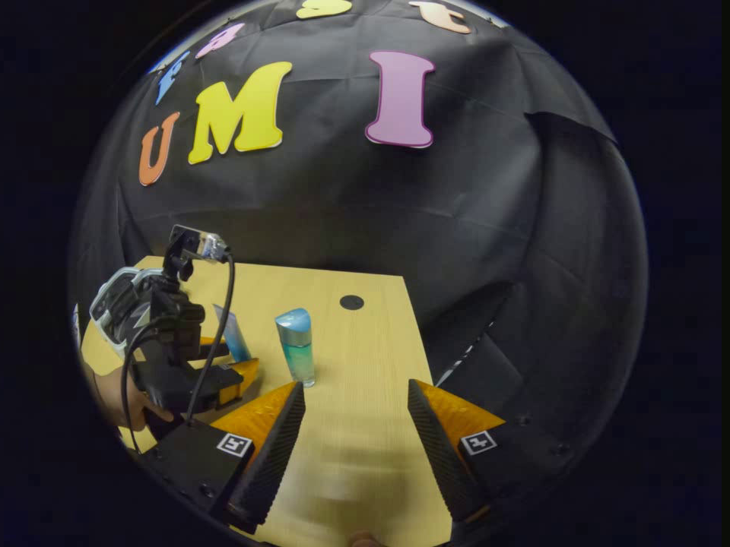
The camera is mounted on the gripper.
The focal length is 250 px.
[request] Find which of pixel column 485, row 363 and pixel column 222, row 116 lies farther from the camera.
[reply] pixel column 485, row 363
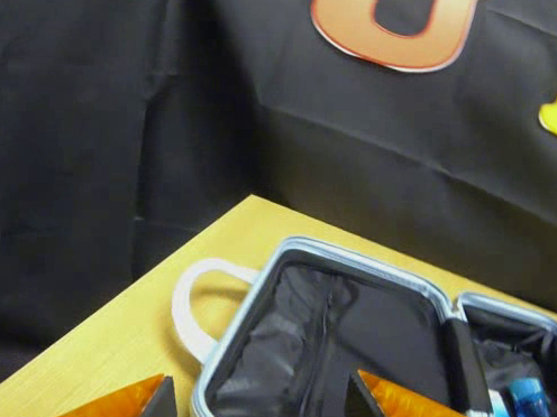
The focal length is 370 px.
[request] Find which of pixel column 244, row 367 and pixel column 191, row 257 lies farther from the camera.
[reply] pixel column 191, row 257
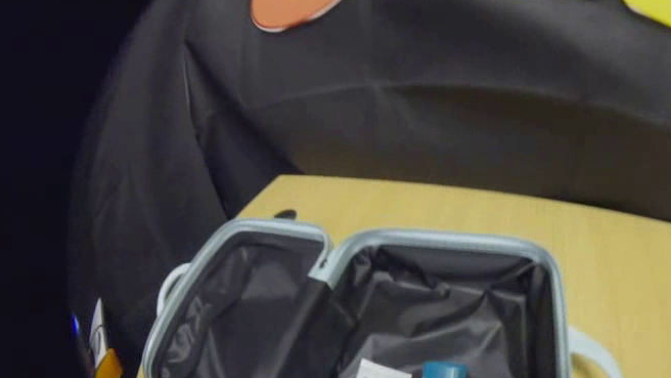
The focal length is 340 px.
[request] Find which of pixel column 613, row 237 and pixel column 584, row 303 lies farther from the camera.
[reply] pixel column 613, row 237
